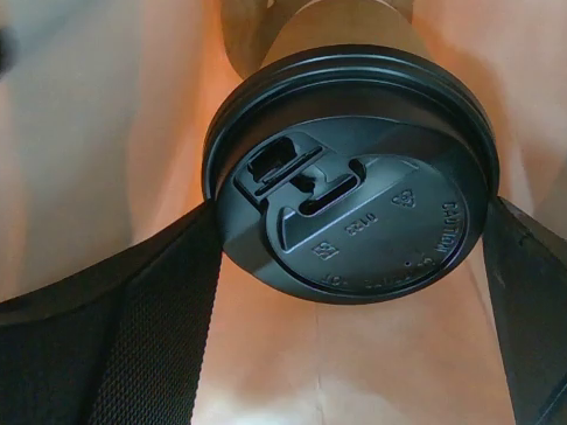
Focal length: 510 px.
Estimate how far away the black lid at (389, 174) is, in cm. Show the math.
Physical size ~ 8.2 cm
Edges: (204, 174), (496, 174)
Size in pixels = 496 - 204 = 292 px
Depth = focal length * physical size / size in pixels = 510 * 8.2 / 292 = 14.3 cm
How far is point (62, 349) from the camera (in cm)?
6.4
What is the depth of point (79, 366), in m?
0.067
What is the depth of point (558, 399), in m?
0.092
